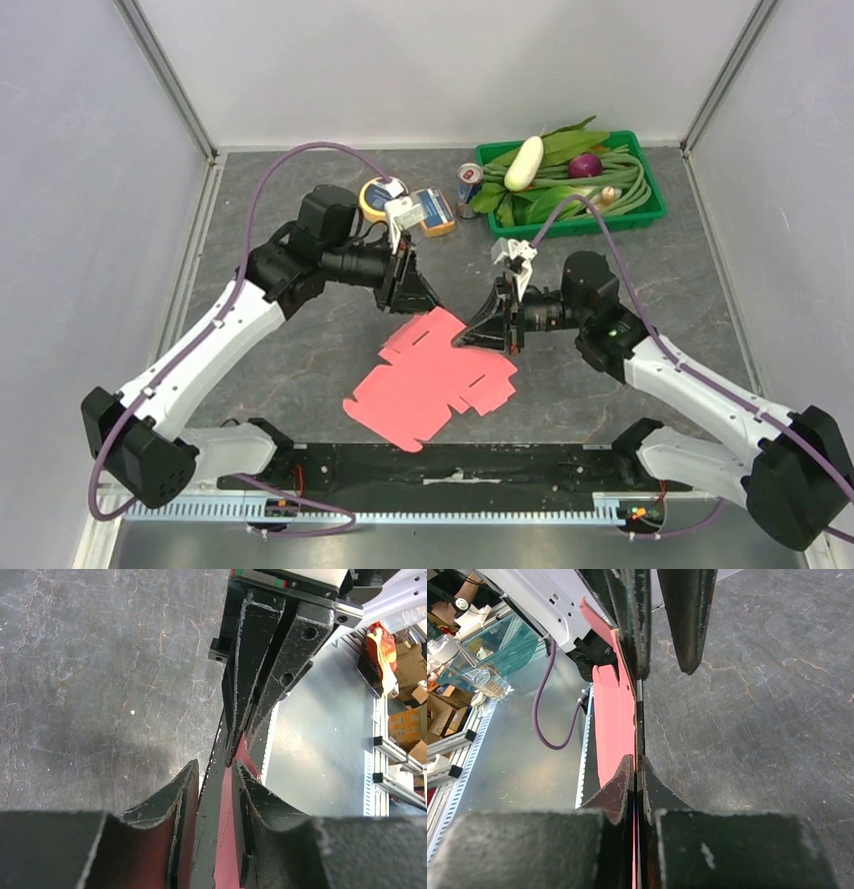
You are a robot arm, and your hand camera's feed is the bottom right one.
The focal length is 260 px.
### the depth at pixel [797, 777]?
31.2 cm

### Estimate the distance from the camera to pixel [441, 701].
249.0 cm

### Estimate depth: pixel [505, 677].
82.5 cm

### Distance of pixel [719, 611] from the lens?
53.1 cm

### What distance is pixel [497, 618] from the camera at?
116.6 cm

